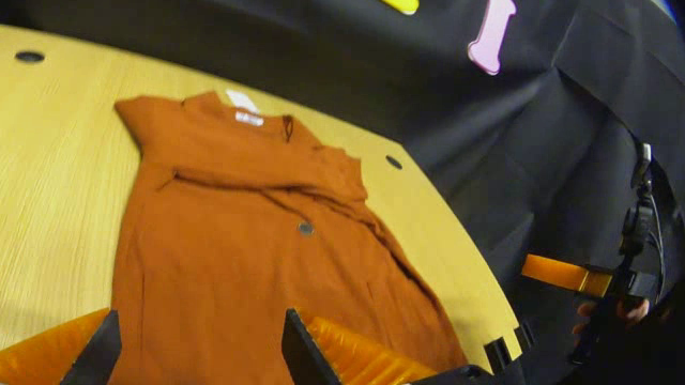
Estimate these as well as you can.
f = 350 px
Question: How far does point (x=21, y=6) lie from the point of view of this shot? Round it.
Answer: 0.33 m

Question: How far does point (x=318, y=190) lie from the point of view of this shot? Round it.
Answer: 0.43 m

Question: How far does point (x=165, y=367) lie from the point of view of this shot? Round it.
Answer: 0.17 m

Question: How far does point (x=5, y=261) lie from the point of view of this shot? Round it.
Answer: 0.14 m

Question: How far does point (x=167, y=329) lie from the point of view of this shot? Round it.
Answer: 0.19 m

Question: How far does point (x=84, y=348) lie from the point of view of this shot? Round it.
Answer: 0.08 m

